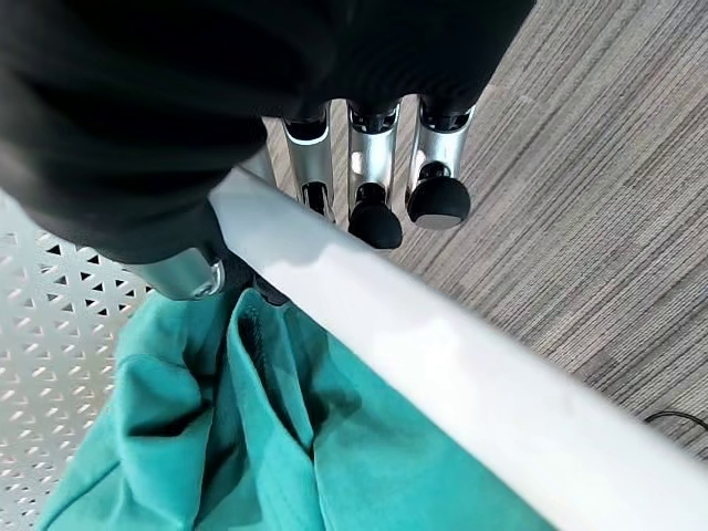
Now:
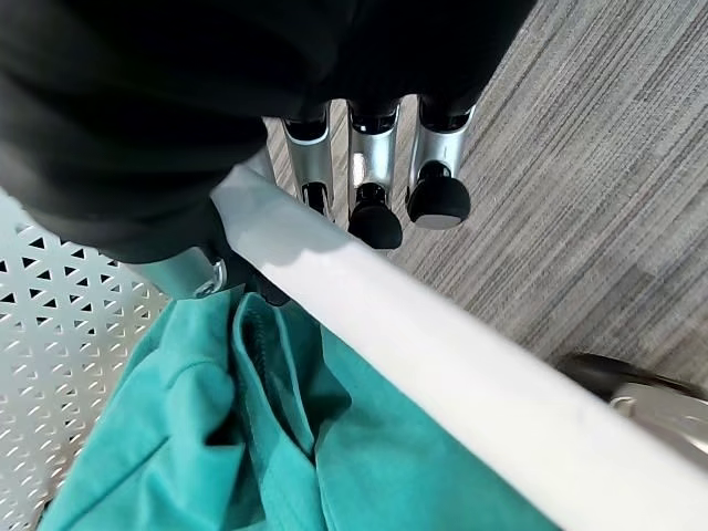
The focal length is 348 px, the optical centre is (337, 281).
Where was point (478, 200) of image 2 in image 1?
[478, 258]
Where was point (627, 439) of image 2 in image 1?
on the gripper
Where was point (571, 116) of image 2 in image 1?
[565, 193]
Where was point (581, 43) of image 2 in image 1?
[579, 126]
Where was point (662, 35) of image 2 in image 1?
[661, 123]
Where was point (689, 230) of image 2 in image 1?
[677, 313]
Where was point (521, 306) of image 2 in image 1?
hidden
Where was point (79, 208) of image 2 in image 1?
on the gripper
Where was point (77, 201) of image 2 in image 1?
on the gripper
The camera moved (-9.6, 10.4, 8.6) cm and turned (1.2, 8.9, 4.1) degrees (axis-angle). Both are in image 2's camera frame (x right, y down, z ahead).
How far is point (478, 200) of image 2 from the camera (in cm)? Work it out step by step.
In image 1: (478, 258)
Lens distortion: small
With the camera's turn undone = (478, 258) rotated by (-1.2, -8.9, -4.1) degrees = (417, 259)
Shift in x = 417 - 478 = -61 px
Pixels from centre = 417 - 337 = 80 px
Depth = (focal length * move right - pixels from centre * move ahead) / shift = (348 * (-9.6) - 80 * 8.6) / (-61) = (-3340.8 - 688) / (-61) = -4028.8 / (-61) = 66.0 cm
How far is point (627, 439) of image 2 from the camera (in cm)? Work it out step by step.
In image 1: it moves with the camera, so can't triangulate
Depth by eye ≈ 5.7 cm
